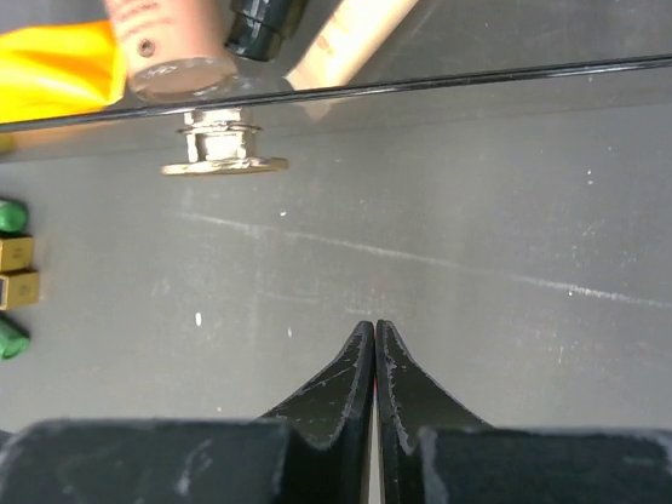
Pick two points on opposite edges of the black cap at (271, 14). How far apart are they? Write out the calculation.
True size ≈ 2.2 cm
Edges: (231, 7), (299, 20)
Size in the image = √((299 - 231)² + (20 - 7)²) = 69 px
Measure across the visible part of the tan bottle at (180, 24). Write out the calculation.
True size ≈ 3.5 cm
Edges: (120, 42), (217, 13)
Size in the image = √((217 - 120)² + (42 - 13)²) = 101 px
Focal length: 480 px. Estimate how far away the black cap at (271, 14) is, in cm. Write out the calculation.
Depth = focal length · true size / size in the image = 480 · 2.2 / 69 = 15.3 cm
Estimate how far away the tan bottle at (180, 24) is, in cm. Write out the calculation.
Depth = focal length · true size / size in the image = 480 · 3.5 / 101 = 16.6 cm
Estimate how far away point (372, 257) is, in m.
0.273
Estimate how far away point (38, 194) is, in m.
0.311
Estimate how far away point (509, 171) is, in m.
0.251
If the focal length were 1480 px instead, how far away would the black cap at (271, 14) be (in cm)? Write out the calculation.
Depth = focal length · true size / size in the image = 1480 · 2.2 / 69 = 47.2 cm
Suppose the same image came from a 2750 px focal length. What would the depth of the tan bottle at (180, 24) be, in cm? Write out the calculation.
Depth = focal length · true size / size in the image = 2750 · 3.5 / 101 = 95.3 cm
